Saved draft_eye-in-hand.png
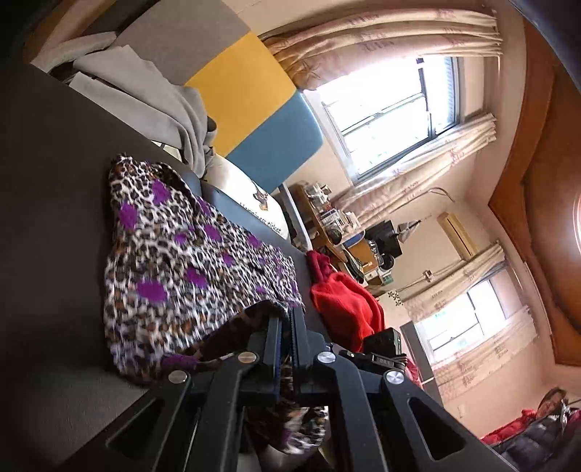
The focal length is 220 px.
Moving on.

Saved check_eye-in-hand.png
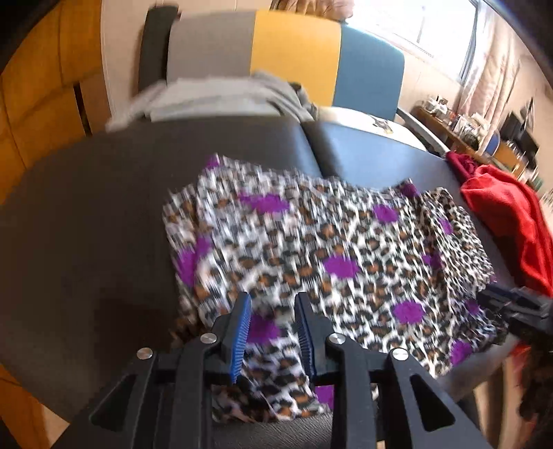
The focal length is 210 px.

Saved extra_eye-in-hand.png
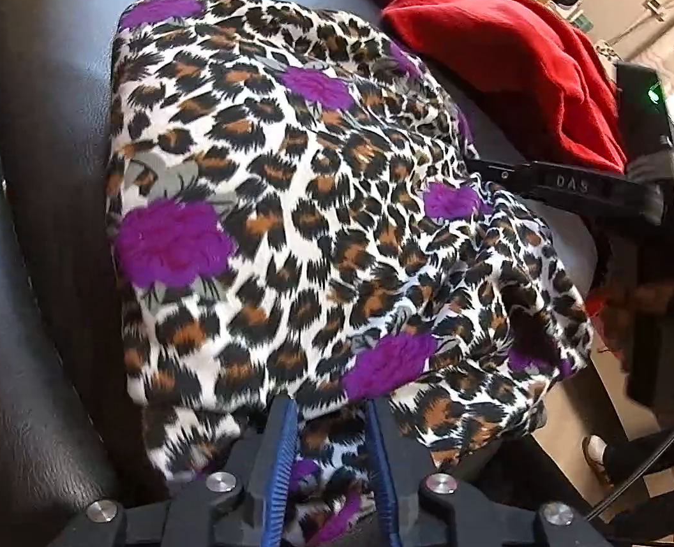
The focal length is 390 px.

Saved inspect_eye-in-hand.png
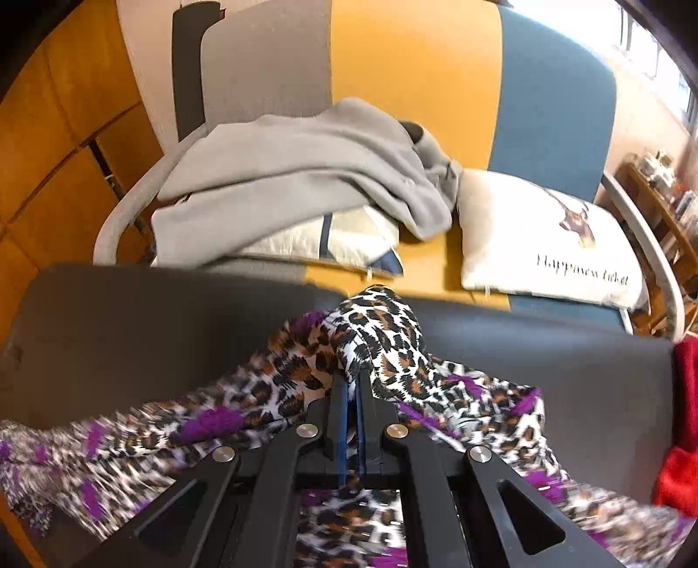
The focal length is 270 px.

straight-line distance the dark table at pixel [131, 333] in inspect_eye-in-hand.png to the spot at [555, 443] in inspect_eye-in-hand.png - 0.42 m.
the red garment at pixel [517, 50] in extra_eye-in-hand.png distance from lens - 0.35 m.
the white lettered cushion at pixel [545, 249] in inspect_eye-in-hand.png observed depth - 0.37 m.
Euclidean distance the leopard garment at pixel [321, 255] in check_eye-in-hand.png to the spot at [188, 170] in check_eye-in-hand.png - 0.20 m.
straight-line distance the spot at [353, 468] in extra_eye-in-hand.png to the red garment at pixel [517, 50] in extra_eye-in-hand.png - 0.43 m.
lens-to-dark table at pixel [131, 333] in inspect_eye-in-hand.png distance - 0.22 m.
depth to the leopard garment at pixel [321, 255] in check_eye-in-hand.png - 0.17 m.
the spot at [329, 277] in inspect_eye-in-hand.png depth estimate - 0.43 m.
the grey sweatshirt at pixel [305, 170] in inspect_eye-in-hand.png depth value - 0.41 m.
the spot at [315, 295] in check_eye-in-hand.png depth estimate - 0.15 m.
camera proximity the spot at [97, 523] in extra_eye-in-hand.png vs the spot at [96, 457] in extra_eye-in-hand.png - The spot at [97, 523] in extra_eye-in-hand.png.
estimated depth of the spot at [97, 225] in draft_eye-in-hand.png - 0.19 m.
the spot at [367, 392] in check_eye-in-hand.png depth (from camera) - 0.05 m.
